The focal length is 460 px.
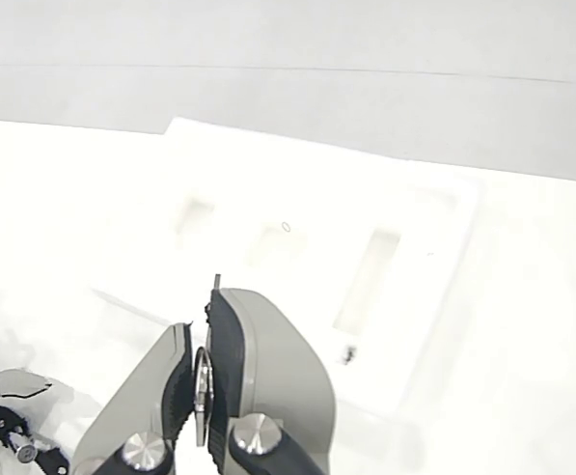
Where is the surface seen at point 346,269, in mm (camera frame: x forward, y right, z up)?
(400, 48, -28)

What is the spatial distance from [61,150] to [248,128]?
765 mm

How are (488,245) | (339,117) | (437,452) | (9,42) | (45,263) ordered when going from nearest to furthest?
(437,452)
(488,245)
(45,263)
(339,117)
(9,42)

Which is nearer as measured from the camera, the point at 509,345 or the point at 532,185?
the point at 509,345

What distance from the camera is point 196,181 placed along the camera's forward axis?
1.534 ft

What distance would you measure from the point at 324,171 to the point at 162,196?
16.0cm

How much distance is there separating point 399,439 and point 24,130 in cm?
57.9

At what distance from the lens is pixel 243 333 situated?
0.321ft

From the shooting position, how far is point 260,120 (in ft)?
4.234

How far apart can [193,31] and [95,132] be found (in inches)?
42.02

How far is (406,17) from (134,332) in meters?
1.231

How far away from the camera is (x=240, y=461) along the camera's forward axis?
0.073 meters

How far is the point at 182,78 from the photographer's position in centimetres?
141.5

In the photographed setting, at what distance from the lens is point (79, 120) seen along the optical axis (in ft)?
4.658

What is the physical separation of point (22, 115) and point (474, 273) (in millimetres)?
1556

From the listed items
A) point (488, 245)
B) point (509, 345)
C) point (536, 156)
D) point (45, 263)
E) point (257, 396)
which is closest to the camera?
point (257, 396)

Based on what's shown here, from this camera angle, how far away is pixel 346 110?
4.123 ft

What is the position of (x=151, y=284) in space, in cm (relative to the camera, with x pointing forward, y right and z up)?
(42.0, -12.8, -4.3)

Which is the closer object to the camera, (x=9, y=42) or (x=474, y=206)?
(x=474, y=206)

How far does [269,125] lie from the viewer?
127.5cm

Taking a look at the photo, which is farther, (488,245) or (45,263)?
(45,263)

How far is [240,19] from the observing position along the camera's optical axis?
4.866 ft

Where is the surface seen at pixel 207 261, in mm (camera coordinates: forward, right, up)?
(426, -75, -22)
